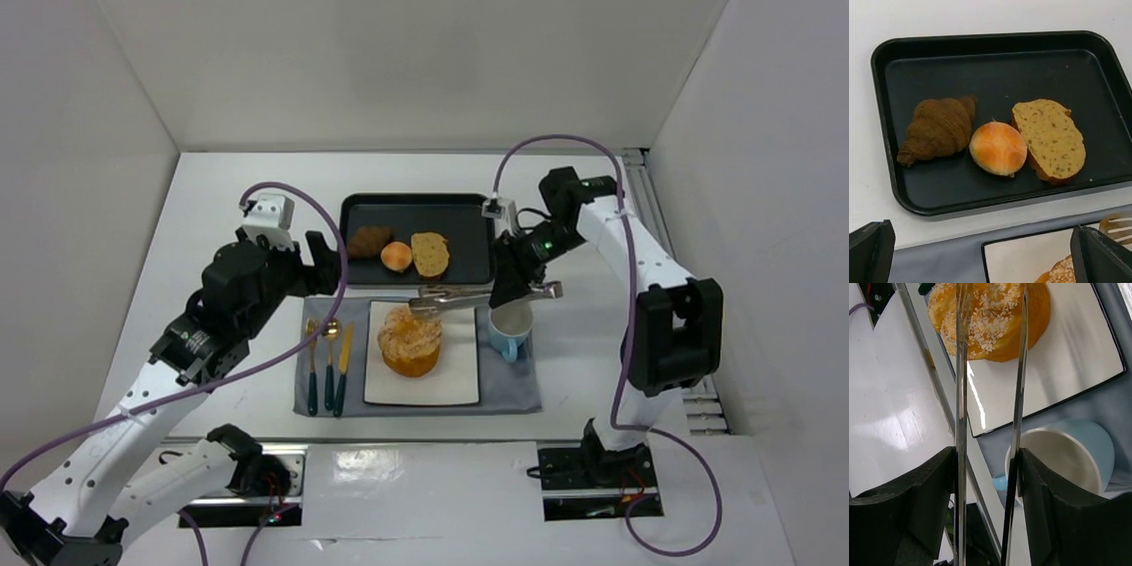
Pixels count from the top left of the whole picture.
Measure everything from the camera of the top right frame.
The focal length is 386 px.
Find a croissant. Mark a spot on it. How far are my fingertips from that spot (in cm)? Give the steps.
Where the fingertips would meet: pixel (980, 233), depth ≈ 14.9 cm
Croissant: pixel (939, 126), depth ≈ 42.4 cm
Ahead = object depth − fingertip depth = 42.4 − 14.9 = 27.5 cm
Right of the fingertips ≈ -5.6 cm
Down from the fingertips ≈ -8.7 cm
Straight-line distance = √(ahead² + right² + down²) = √(27.5² + (-5.6)² + (-8.7)²) = 29.4 cm
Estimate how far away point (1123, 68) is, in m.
0.580
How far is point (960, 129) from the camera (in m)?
0.432
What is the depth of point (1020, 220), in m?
0.447
